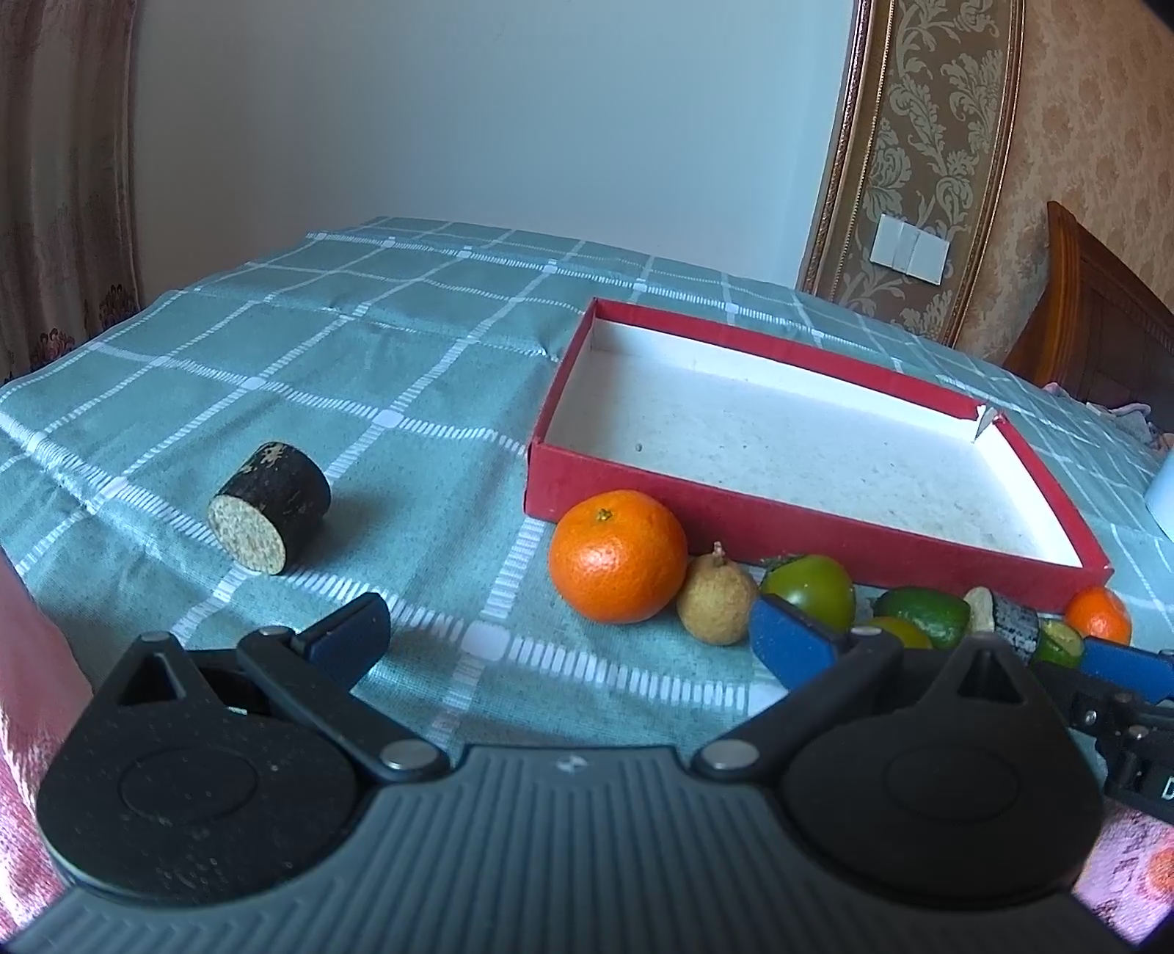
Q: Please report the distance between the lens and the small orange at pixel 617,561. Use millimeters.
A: Around 150 millimeters.
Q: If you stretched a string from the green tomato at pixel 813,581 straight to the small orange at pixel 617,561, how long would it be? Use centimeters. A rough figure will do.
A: Around 6 centimeters.
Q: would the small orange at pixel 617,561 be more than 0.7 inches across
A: Yes.
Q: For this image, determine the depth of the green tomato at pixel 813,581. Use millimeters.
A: Around 155 millimeters.
